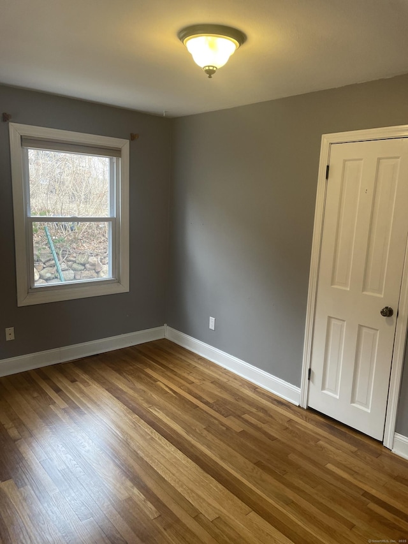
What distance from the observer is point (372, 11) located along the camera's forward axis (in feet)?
5.31

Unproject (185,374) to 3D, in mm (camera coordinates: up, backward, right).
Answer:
(-952, -3611, -176)

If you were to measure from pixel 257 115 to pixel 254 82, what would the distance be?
565 mm

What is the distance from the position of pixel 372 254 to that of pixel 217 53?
1578 mm

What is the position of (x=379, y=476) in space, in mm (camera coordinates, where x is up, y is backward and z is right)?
(-1237, -2340, 1062)

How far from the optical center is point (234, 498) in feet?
6.94

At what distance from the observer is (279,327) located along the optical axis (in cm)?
324

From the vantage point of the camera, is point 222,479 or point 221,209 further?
point 221,209

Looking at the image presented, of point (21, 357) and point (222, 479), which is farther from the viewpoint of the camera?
point (21, 357)

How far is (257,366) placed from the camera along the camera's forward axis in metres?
3.46

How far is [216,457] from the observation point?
96.5 inches

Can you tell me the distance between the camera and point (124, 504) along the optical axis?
2035 millimetres

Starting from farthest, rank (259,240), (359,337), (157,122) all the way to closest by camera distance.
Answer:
(157,122), (259,240), (359,337)

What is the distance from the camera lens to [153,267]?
429 centimetres

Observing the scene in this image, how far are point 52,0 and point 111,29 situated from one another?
32cm

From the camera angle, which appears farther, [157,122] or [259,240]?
[157,122]

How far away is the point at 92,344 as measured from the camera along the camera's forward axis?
12.9 feet

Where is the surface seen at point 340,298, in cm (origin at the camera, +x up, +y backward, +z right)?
(-19, -279, 99)

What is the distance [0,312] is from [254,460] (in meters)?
2.39

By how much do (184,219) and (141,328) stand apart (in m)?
1.31

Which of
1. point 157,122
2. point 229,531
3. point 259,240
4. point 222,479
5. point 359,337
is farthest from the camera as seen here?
point 157,122

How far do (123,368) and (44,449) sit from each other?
1270mm

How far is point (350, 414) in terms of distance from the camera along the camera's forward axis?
2.80 m
